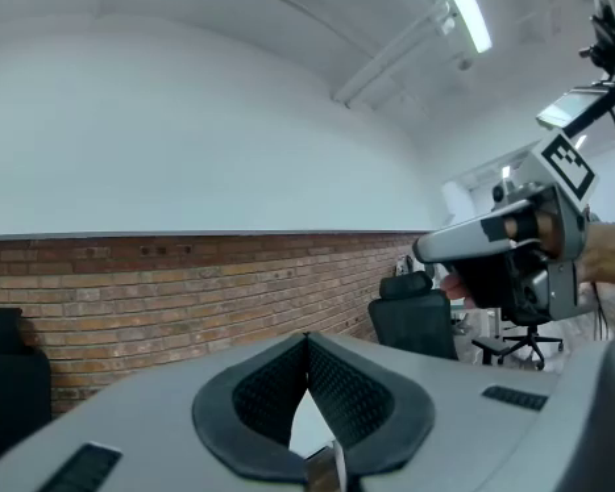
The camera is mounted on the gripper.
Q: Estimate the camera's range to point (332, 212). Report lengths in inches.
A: 49.9 in.
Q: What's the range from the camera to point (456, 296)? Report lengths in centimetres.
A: 16.9 cm.
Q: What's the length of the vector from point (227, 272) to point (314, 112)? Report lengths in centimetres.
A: 139.9 cm.
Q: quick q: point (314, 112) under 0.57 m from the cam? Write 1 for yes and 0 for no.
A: 0
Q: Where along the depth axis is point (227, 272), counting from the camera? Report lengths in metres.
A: 0.915 m.
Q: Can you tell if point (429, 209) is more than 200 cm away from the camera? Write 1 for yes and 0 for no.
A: 1
